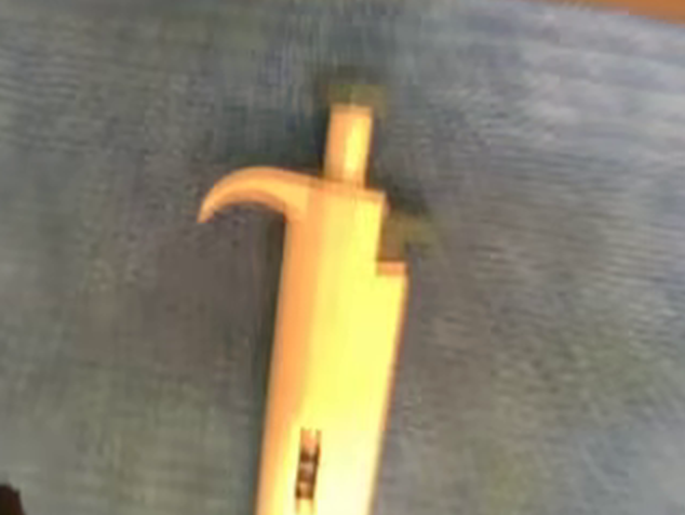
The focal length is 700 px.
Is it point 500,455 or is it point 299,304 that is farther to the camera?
point 500,455

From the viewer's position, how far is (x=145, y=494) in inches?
8.89

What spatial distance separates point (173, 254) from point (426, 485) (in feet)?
0.348

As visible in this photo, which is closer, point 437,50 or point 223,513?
point 437,50

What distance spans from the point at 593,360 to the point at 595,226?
0.132 feet

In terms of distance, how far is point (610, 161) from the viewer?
0.641 ft

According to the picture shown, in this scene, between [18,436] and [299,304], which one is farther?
[18,436]

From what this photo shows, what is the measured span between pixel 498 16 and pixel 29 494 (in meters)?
0.207

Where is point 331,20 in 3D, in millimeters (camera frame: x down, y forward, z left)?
(-65, 192, 3)

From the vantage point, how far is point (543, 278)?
203 millimetres

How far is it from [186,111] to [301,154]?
3.5 cm

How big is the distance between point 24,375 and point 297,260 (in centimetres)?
10.1

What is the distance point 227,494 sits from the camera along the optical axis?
0.224 m

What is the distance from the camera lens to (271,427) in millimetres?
201

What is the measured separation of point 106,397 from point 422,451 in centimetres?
10.0

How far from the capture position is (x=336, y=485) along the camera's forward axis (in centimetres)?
19.8

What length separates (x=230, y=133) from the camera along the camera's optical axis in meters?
0.200

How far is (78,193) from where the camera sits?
20.7cm

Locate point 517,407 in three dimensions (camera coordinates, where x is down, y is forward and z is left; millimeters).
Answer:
(45, 212, -53)

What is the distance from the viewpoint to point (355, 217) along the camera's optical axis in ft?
0.595

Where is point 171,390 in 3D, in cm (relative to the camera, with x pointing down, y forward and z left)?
(4.2, 21.8, 5.3)
